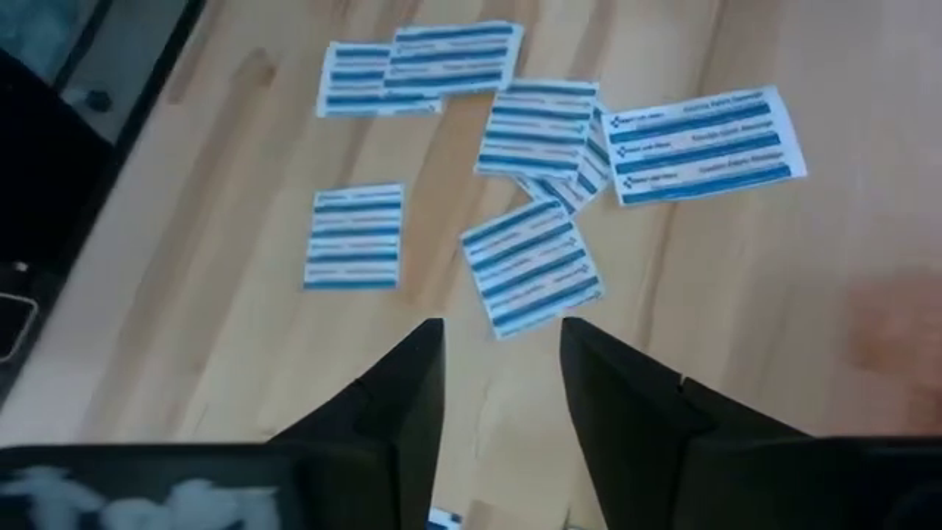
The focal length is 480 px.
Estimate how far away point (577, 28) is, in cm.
28.9
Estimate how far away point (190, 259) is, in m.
0.314
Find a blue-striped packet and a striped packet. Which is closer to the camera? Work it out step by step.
Blue-striped packet: pixel (535, 273), depth ≈ 25.4 cm
Striped packet: pixel (355, 242), depth ≈ 28.6 cm
Depths: 25.4 < 28.6
Closer: blue-striped packet
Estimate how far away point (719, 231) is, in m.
0.236
